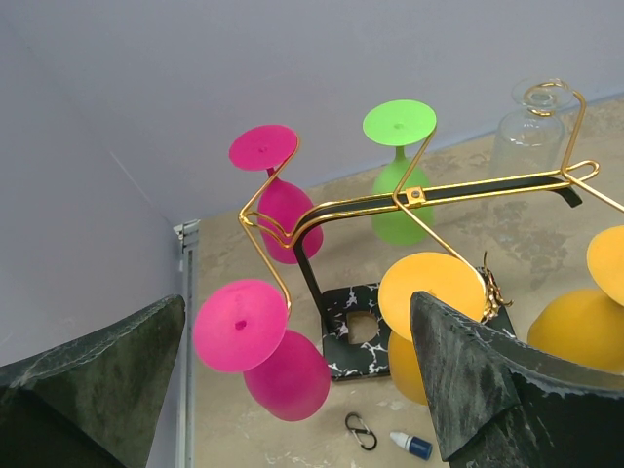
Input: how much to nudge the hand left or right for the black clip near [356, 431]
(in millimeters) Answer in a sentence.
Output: The left-right offset of the black clip near [356, 431] with respect to the end effector is 60 mm right.
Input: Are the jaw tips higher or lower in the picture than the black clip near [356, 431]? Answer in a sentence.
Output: The jaw tips are higher in the picture.
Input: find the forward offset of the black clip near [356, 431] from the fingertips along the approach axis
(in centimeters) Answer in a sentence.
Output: The axial distance from the jaws to the black clip near [356, 431] is 6.3 cm.
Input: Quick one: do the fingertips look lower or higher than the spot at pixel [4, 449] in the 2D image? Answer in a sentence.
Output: In the 2D image, the fingertips appear higher than the spot at pixel [4, 449].
